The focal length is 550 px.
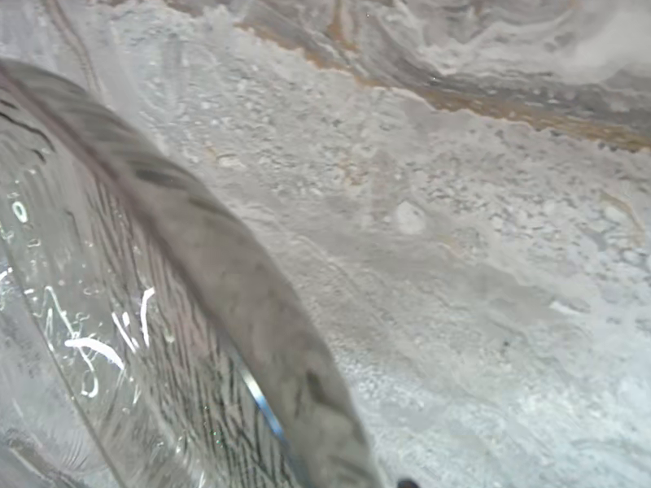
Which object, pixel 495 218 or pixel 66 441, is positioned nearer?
pixel 495 218

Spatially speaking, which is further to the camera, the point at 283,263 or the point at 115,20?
the point at 115,20

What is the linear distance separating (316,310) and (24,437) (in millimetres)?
307

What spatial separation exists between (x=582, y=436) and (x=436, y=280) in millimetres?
59

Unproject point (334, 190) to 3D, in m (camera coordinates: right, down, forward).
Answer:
(0.004, -0.018, 0.192)

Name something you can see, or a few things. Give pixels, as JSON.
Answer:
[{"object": "ribbed plate", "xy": [165, 334]}]

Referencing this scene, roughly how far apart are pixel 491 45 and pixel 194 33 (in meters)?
0.12

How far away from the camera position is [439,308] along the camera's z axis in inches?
6.95

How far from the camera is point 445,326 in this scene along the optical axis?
6.94 inches

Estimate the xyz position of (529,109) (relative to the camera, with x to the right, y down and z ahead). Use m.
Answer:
(0.056, -0.034, 0.143)

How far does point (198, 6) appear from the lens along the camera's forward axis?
212 mm

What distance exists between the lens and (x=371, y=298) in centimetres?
19.3

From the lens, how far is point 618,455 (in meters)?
0.15

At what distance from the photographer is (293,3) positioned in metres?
0.18

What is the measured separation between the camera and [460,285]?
0.17m

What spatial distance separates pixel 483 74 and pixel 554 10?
0.078 feet

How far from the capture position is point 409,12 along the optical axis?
0.16 metres
